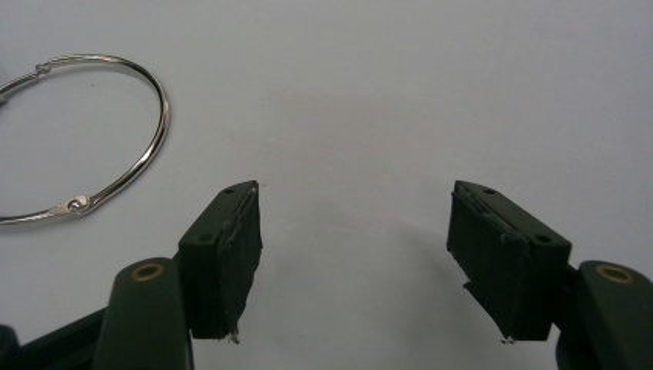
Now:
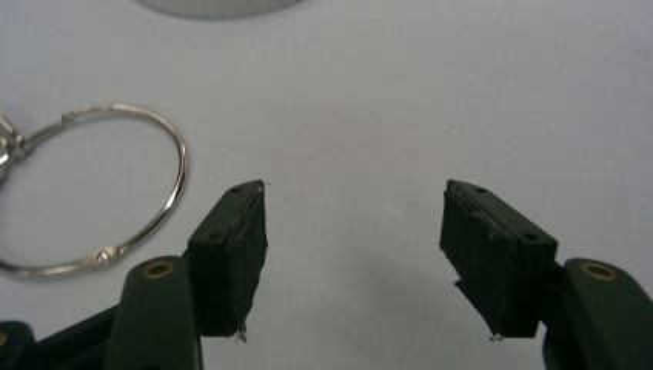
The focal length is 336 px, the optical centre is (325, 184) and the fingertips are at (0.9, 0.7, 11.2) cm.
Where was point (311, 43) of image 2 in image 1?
out of view
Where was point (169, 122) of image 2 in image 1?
[151, 73]
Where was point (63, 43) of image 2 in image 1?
out of view
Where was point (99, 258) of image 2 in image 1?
[70, 206]
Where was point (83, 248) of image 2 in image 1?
[55, 198]
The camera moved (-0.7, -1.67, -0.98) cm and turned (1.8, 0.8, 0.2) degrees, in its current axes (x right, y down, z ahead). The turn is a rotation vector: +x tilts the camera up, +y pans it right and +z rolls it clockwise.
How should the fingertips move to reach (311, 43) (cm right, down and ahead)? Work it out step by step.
In image 1: out of view, so can't triangulate
Depth by eye: about 20.3 cm
Right of the camera = (x - centre x) * depth / focal length = (311 - 325) * 20.3 / 336 = -0.8 cm
Down from the camera = (y - centre y) * depth / focal length = (43 - 184) * 20.3 / 336 = -8.5 cm
Offset = (right, down, depth) - fingertips = (-0.8, -8.5, 20.3) - (0.9, 0.7, 11.2) = (-1.7, -9.2, 9.1) cm
Would closing now pinch that exact spot? no
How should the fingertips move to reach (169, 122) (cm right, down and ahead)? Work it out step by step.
In image 1: (151, 73)
Lens distortion: small
Corrected for the turn = (151, 73) rotated by (-1.8, -0.8, -0.2) degrees = (146, 84)
Parallax in y = 84 - 122 = -38 px
Pixels from centre = 84 - 184 = -100 px
Depth = (focal length * move down - pixels from centre * move ahead) / parallax = (336 * (-1.67) - (-100) * (-0.98)) / (-38) = (-561.12 - 98) / (-38) = -659.12 / (-38) = 17.3 cm
Right of the camera = (x - centre x) * depth / focal length = (169 - 325) * 17.3 / 336 = -8.0 cm
Down from the camera = (y - centre y) * depth / focal length = (122 - 184) * 17.3 / 336 = -3.2 cm
Offset = (right, down, depth) - fingertips = (-8.0, -3.2, 17.3) - (0.9, 0.7, 11.2) = (-8.9, -3.9, 6.1) cm
Would closing now pinch that exact spot? no
